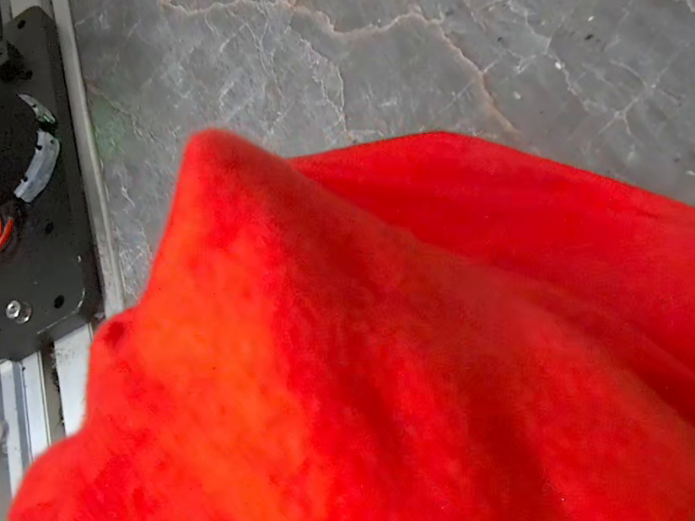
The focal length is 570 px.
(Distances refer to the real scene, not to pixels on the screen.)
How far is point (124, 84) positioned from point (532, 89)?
0.213 m

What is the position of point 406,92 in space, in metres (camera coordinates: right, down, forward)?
(0.025, -0.066, 0.253)

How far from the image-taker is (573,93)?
0.734ft

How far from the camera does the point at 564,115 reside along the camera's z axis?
0.222 m

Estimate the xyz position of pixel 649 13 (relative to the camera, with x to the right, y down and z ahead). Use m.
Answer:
(0.116, -0.087, 0.226)

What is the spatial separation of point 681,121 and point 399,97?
0.110m

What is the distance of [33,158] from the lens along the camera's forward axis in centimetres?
29.6

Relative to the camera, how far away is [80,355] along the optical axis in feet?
0.859

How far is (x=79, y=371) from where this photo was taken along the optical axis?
0.259 meters

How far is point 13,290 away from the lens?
0.279 metres

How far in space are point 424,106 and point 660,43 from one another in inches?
3.57

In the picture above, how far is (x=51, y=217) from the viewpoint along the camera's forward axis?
0.289 m

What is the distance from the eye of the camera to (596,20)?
232mm
